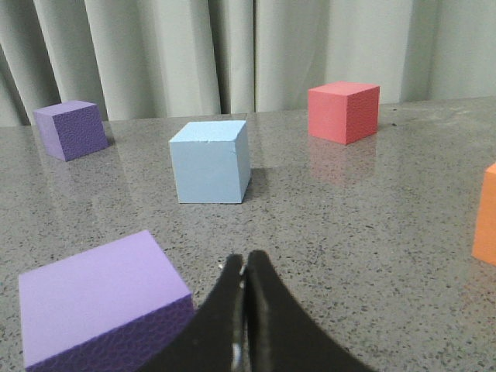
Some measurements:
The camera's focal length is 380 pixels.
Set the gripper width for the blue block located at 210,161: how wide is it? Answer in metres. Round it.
0.08 metres
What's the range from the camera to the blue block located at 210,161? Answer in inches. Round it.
13 inches
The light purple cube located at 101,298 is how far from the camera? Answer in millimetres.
155 millimetres
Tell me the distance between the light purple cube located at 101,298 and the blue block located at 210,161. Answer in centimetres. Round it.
19 centimetres
